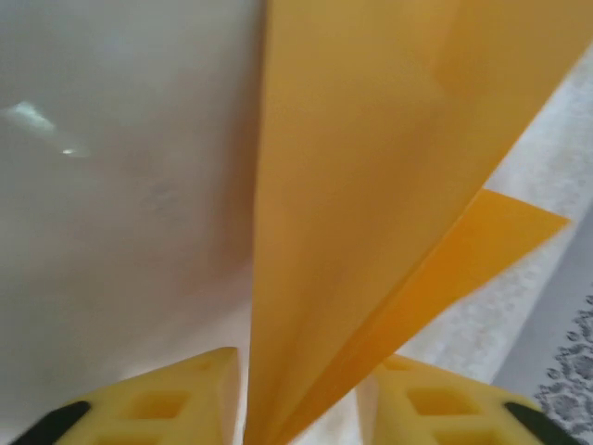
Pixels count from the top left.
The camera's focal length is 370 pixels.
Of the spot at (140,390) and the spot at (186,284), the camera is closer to the spot at (140,390).
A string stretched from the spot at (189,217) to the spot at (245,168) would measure 1.9 cm.
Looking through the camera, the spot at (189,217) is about 9.0 cm away.
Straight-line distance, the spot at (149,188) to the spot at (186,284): 2.9 cm.
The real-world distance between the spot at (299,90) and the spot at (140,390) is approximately 7.5 cm.
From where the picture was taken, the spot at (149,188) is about 8.0 cm away.
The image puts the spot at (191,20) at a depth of 7.3 cm.
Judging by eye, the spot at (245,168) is 9.4 cm from the camera.
